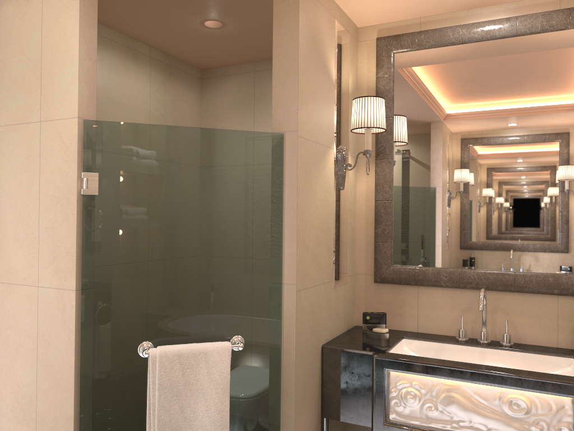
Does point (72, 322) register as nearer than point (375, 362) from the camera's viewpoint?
Yes

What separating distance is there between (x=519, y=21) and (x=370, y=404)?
191 centimetres

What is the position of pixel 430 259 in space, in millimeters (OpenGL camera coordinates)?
(736, -225, -2544)

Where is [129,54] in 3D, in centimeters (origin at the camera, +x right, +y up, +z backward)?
(-93, 95, -293)

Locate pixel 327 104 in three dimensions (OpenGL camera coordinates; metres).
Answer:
(0.19, 0.52, -2.34)

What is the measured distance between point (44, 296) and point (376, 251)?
62.9 inches

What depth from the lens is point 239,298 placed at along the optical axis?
488cm

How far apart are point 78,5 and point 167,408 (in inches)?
59.8

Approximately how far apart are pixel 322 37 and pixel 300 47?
10.3 inches

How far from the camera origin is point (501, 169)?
240 cm

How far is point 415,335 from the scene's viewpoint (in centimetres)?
251

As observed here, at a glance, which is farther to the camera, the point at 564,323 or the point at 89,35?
the point at 564,323

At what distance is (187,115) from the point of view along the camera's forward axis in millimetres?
3424

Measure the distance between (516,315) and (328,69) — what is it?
4.84ft

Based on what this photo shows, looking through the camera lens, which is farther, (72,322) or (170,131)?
(170,131)

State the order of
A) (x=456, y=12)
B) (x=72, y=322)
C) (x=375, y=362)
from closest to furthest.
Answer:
(x=72, y=322), (x=375, y=362), (x=456, y=12)

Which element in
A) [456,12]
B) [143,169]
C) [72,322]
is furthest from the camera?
[143,169]

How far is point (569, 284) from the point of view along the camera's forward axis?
225 cm

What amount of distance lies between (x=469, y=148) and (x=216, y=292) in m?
3.18

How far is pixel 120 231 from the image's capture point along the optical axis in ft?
16.4

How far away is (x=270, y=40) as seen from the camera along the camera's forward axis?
2.96 m

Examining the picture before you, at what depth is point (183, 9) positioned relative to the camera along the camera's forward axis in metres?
2.54

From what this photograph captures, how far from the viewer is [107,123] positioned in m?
5.19
